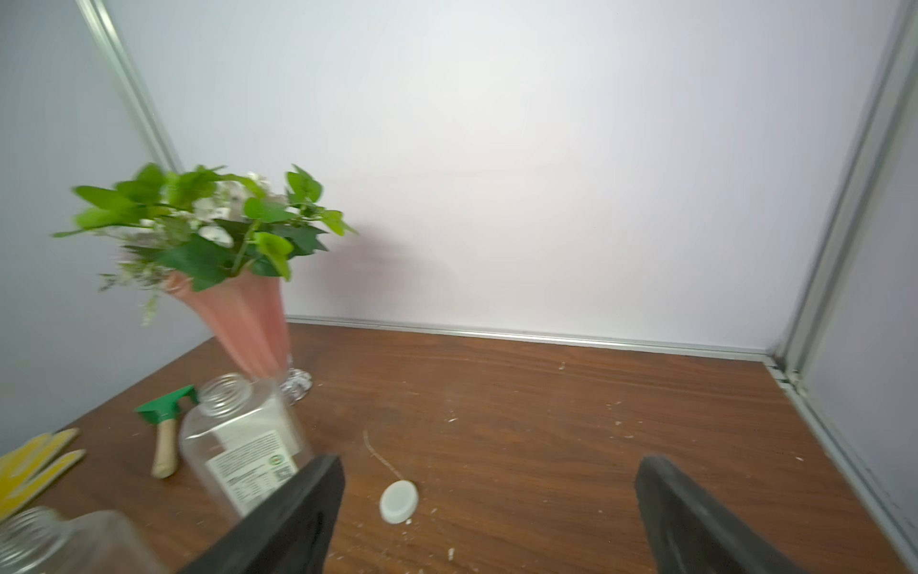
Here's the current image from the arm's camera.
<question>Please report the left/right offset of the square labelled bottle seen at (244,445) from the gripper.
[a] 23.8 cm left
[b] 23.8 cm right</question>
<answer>[a] 23.8 cm left</answer>
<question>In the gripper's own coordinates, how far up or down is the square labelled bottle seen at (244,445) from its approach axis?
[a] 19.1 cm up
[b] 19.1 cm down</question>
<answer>[b] 19.1 cm down</answer>
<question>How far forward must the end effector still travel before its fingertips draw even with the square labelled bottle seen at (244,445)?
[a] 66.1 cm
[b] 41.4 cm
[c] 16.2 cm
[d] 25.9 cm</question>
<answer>[c] 16.2 cm</answer>
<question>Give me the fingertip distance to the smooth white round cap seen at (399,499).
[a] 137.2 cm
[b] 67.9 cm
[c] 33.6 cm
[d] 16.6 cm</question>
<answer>[c] 33.6 cm</answer>
